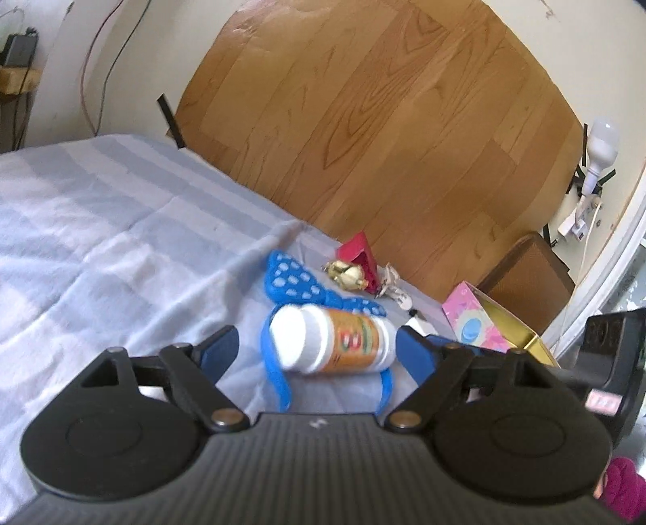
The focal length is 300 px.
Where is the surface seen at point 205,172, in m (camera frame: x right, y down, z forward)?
(-0.182, -0.143, 0.465)

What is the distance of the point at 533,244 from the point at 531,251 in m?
0.02

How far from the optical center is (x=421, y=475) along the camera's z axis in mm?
42

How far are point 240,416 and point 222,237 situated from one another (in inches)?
11.13

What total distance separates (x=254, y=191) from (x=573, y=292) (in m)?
0.91

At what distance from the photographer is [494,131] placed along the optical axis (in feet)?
1.48

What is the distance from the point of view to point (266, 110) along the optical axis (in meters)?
0.45

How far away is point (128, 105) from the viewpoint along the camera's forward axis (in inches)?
16.90

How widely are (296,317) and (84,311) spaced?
0.14 m

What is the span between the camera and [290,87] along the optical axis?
43.1cm

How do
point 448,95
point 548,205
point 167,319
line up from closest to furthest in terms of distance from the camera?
point 167,319, point 448,95, point 548,205

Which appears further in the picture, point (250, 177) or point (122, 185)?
point (250, 177)

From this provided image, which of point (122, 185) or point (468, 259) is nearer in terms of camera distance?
point (122, 185)

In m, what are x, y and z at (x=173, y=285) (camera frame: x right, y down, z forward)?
(-0.111, 0.021, 0.217)

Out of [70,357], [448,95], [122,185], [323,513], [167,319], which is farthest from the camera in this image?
[448,95]

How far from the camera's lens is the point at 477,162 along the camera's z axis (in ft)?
1.57

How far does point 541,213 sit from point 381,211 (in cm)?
38.4

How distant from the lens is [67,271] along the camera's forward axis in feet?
0.52

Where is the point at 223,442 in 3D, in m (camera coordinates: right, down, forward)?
(-0.019, 0.037, 0.051)

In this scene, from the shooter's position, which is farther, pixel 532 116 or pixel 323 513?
pixel 532 116

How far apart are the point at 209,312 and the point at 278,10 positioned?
18.77 inches

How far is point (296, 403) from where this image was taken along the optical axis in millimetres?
192

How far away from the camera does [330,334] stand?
0.21 meters
